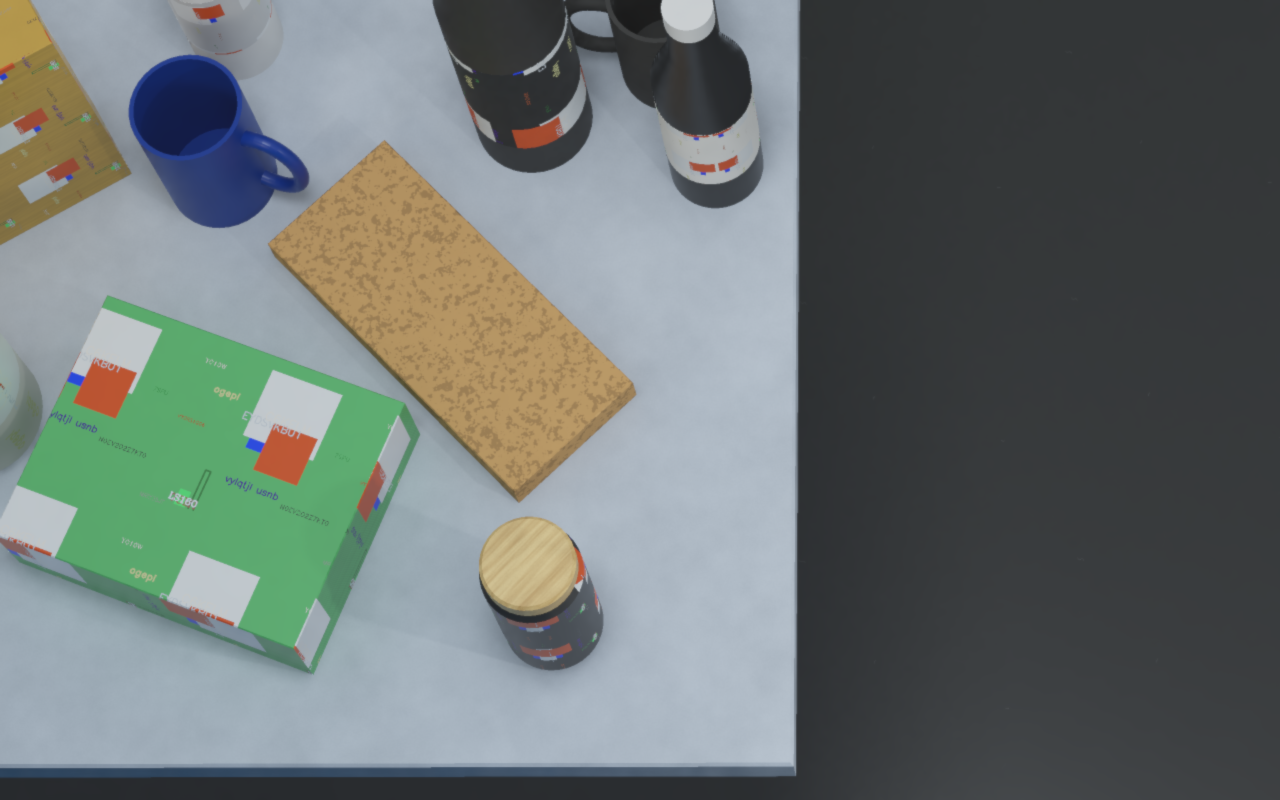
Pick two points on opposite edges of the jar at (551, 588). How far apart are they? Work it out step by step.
Actual size: about 6.0 cm
Edges: (492, 612), (588, 574)
Size in pixels = sqrt((588 - 492)^2 + (612 - 574)^2) = 103 px
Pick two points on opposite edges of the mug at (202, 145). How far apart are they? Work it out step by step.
Actual size: about 7.1 cm
Edges: (158, 175), (252, 112)
Size in pixels = sqrt((252 - 158)^2 + (175 - 112)^2) = 113 px
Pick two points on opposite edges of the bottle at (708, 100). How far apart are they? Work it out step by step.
Actual size: about 6.0 cm
Edges: (656, 109), (753, 94)
Size in pixels = sqrt((753 - 656)^2 + (109 - 94)^2) = 98 px
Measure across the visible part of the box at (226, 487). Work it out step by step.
Actual size: about 21.3 cm
Edges: (48, 419), (371, 543)
Size in pixels = sqrt((371 - 48)^2 + (543 - 419)^2) = 346 px
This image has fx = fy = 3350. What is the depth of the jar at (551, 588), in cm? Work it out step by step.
Distance from the camera = focal length * actual size / size in pixels = 3350 * 6.0 / 103 = 195.1 cm
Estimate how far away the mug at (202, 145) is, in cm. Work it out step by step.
Distance from the camera = focal length * actual size / size in pixels = 3350 * 7.1 / 113 = 210.5 cm
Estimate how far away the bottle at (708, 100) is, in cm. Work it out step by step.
Distance from the camera = focal length * actual size / size in pixels = 3350 * 6.0 / 98 = 205.1 cm
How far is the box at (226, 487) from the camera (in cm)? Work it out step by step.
Distance from the camera = focal length * actual size / size in pixels = 3350 * 21.3 / 346 = 206.2 cm
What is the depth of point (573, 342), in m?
2.09
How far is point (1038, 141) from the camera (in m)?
2.84
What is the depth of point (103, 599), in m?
2.09
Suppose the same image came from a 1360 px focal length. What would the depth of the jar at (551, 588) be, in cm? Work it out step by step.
Distance from the camera = focal length * actual size / size in pixels = 1360 * 6.0 / 103 = 79.2 cm
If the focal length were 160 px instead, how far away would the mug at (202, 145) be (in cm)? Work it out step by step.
Distance from the camera = focal length * actual size / size in pixels = 160 * 7.1 / 113 = 10.1 cm
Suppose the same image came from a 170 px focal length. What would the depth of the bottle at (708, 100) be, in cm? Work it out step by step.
Distance from the camera = focal length * actual size / size in pixels = 170 * 6.0 / 98 = 10.4 cm
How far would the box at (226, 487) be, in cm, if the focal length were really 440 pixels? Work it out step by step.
Distance from the camera = focal length * actual size / size in pixels = 440 * 21.3 / 346 = 27.1 cm
